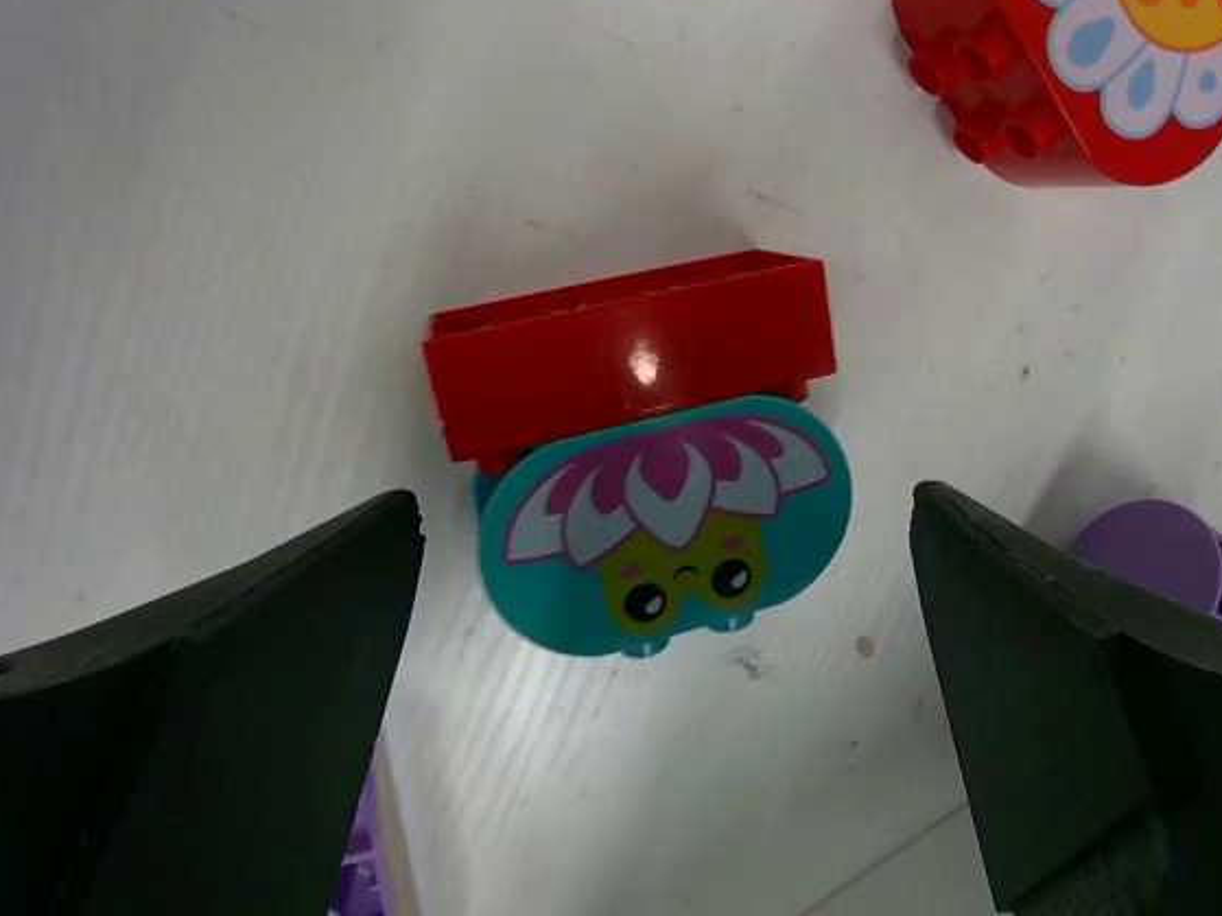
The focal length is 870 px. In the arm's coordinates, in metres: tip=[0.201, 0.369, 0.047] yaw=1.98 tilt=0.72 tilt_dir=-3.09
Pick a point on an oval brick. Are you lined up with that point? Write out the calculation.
Oval brick: at (665, 525)
Spot straight below the gripper: (665, 509)
Gap right in the image ≈ -0.002 m
Gap up in the image ≈ 0.000 m
Image right, in the arm's axes = (cos(yaw), sin(yaw)) = (cos(1.98), sin(1.98)) = (-0.398, 0.917)
Image up, in the arm's axes = (-sin(yaw), cos(yaw)) = (-0.917, -0.398)
Move = gap right × image right + gap up × image up = -0.002 × (-0.398, 0.917) + 0.000 × (-0.917, -0.398) = (0.001, -0.002) m
New position = tip + move = (0.201, 0.369) + (0.001, -0.002) = (0.202, 0.367) m
Length of the move = √(0.001² + (-0.002)²) = 0.002 m
Lined up (within 0.02 m)? 0.002 < 0.02, so yes
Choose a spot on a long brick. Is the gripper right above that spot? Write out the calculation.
Long brick: at (630, 355)
Spot straight below the gripper: (665, 509)
Gap right in the image ≈ -0.007 m
Gap up in the image ≈ 0.028 m
Image right, in the arm's axes = (cos(yaw), sin(yaw)) = (cos(1.98), sin(1.98)) = (-0.398, 0.917)
Image up, in the arm's axes = (-sin(yaw), cos(yaw)) = (-0.917, -0.398)
Move = gap right × image right + gap up × image up = -0.007 × (-0.398, 0.917) + 0.028 × (-0.917, -0.398) = (-0.023, -0.018) m
New position = tip + move = (0.201, 0.369) + (-0.023, -0.018) = (0.178, 0.351) m
Length of the move = √((-0.023)² + (-0.018)²) = 0.029 m
Lined up (within 0.02 m)? 0.029 ≥ 0.02, so no
